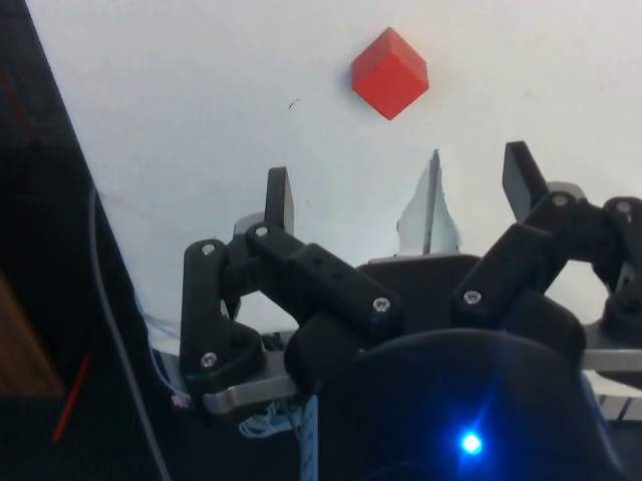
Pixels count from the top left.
How far away does the spot at pixel (371, 214) sit from the point where this was shot, in cm? Number only. 70.2
Please report how much more distance separates the camera from the spot at pixel (14, 188) than from the spot at pixel (24, 386). (in cm) Number only. 47.0
Estimate how far from the lens the cube seen at (389, 71) is. (in cm) Number only. 52.5
How far back from the lens is the spot at pixel (274, 327), in cm? Number only. 83.2
The spot at pixel (41, 237) is less than 200 cm from camera, true? (Y/N) Y
How far away from the viewer does the spot at pixel (474, 235) sit, in cm? Number only. 71.3
